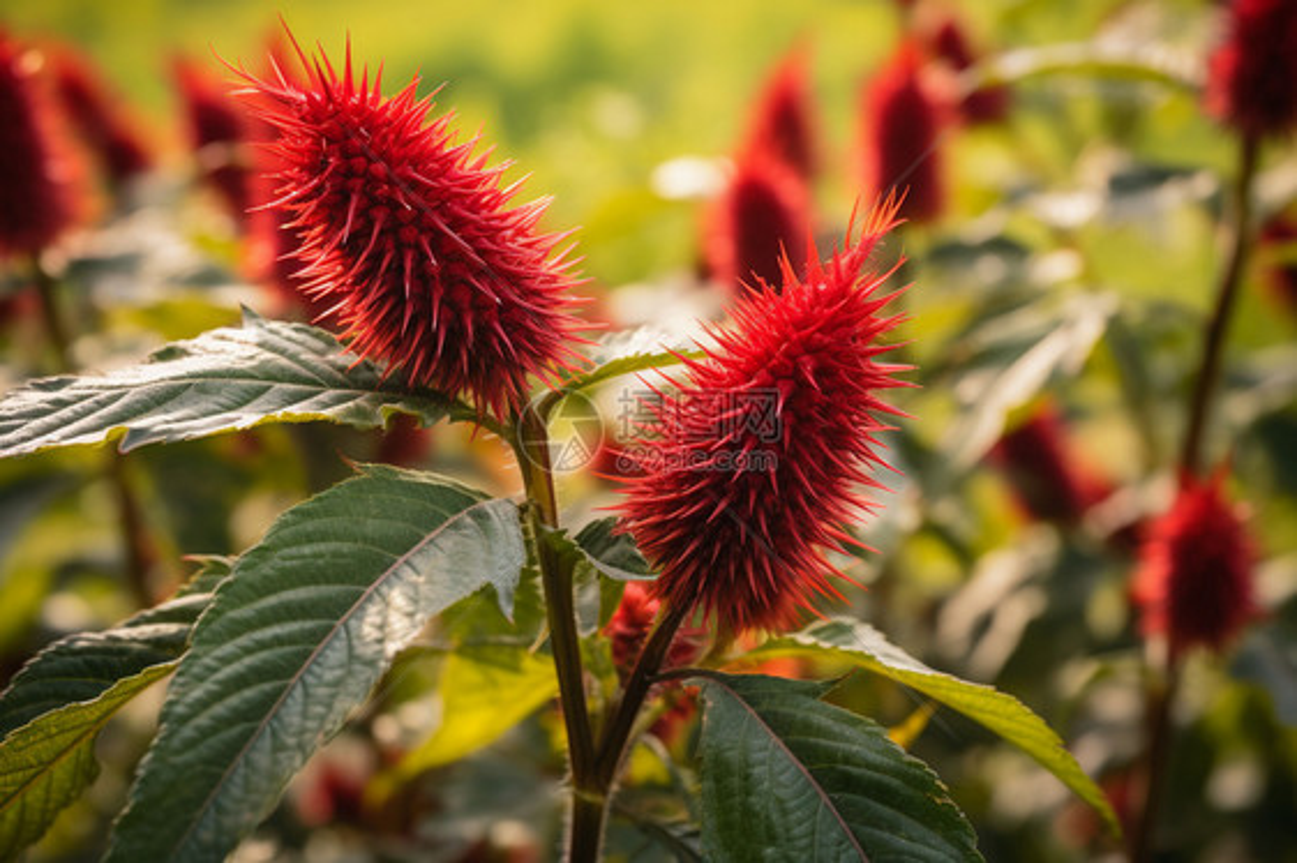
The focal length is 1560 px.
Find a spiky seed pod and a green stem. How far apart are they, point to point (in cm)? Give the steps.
Spiky seed pod: at (767, 446), depth: about 24.7 cm
Green stem: at (116, 462), depth: about 45.0 cm
Gap across the image: about 17.2 cm
Depth gap = 45.0 - 24.7 = 20.3 cm
Distance = sqrt(gap across the image^2 + depth gap^2) = sqrt(17.2^2 + 20.3^2) = 26.6 cm
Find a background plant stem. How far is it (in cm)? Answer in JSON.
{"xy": [1221, 310], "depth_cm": 43.0}
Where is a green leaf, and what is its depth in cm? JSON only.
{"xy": [949, 693], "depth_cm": 25.4}
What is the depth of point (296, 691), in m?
0.218
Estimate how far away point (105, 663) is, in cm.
26.3
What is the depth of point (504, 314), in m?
0.253
